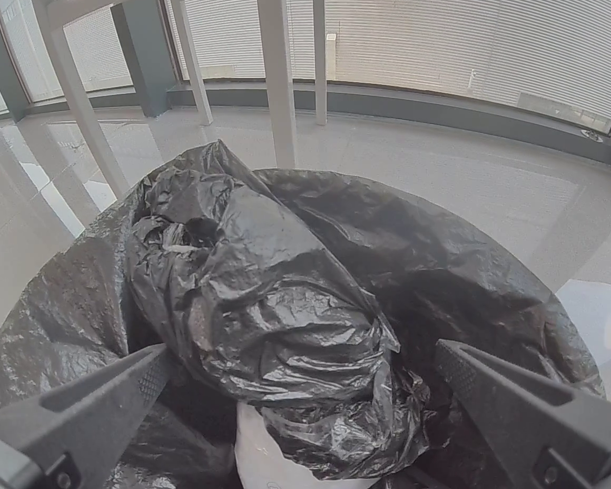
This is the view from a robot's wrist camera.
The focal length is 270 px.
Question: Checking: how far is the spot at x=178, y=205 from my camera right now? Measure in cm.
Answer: Approximately 11.3 centimetres

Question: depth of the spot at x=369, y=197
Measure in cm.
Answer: Approximately 10.8 centimetres

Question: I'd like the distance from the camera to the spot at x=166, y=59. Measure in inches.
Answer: Approximately 28.4 inches

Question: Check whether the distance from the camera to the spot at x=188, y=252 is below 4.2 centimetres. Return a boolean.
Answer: False

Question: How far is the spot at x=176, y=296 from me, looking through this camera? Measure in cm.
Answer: Approximately 9.7 centimetres

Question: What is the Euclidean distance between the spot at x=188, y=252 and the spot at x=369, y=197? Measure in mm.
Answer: Approximately 77 millimetres

